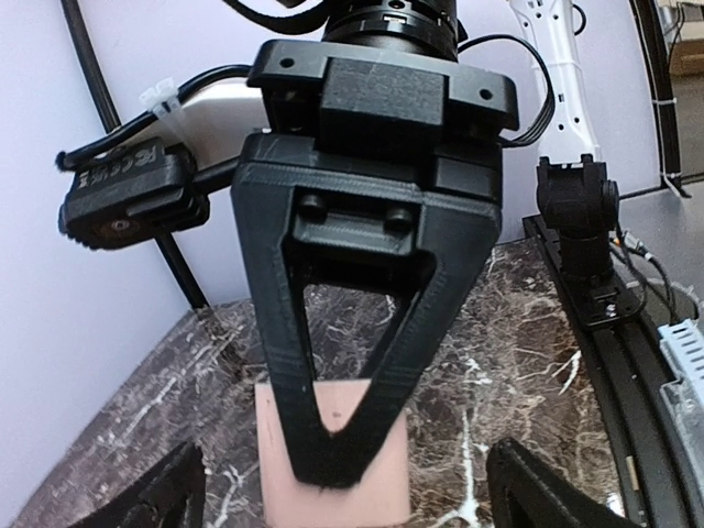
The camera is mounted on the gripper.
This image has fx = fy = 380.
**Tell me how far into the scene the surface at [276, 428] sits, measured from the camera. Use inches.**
Approximately 3.6 inches.

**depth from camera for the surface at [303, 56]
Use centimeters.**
Approximately 7.7 centimeters.

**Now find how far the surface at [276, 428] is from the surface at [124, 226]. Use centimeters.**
Approximately 8.6 centimeters.

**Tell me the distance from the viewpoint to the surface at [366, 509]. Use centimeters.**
Approximately 8.5 centimeters.

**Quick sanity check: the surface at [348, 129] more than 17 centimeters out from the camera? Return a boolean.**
False

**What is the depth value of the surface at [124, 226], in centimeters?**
Approximately 11.8 centimeters.

